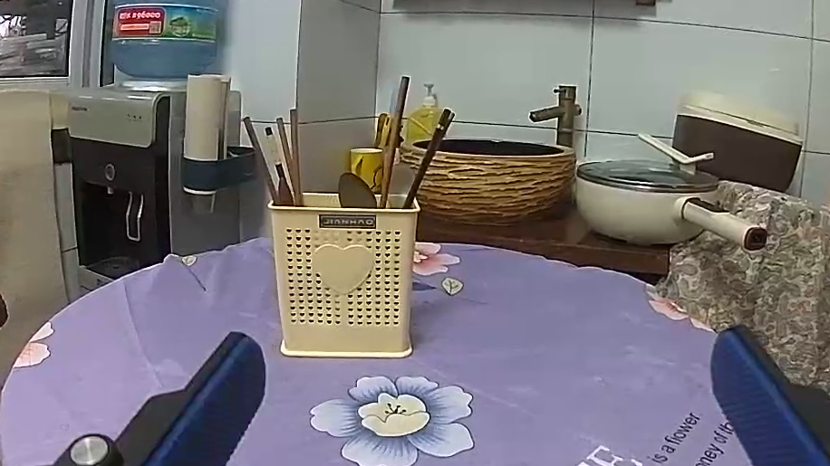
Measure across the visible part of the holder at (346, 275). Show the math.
True size ≈ 13.0 cm
Edge pixels: (275, 273), (411, 276)
Apparent size = √((411 - 275)² + (276 - 273)²) = 136 px
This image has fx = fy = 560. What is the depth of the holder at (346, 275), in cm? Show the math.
Distance from the camera = focal length · true size / apparent size = 560 · 13.0 / 136 = 53.5 cm
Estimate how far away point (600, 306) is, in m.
0.65
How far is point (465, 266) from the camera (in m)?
0.82
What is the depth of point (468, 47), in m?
1.46
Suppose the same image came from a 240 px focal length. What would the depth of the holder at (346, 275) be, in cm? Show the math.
Distance from the camera = focal length · true size / apparent size = 240 · 13.0 / 136 = 22.9 cm
